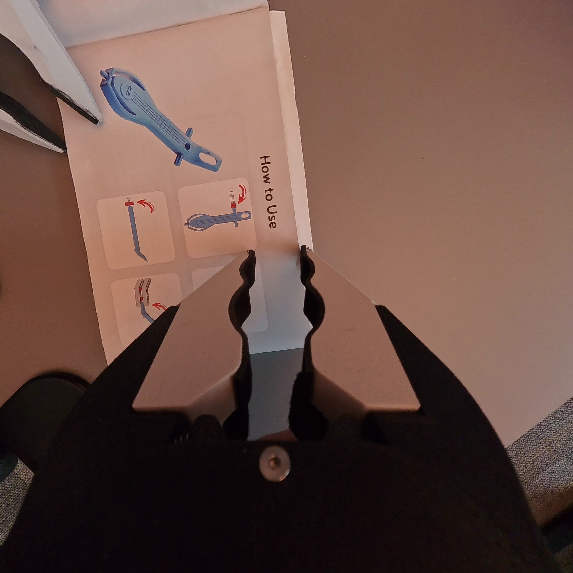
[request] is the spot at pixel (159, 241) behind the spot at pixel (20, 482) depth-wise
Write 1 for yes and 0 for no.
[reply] 0
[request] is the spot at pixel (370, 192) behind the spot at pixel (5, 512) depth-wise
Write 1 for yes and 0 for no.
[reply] 0
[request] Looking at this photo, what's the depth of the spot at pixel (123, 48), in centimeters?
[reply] 14.4 cm.
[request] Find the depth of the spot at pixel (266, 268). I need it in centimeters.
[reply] 15.9 cm.
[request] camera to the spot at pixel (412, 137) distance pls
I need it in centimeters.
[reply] 15.0 cm.
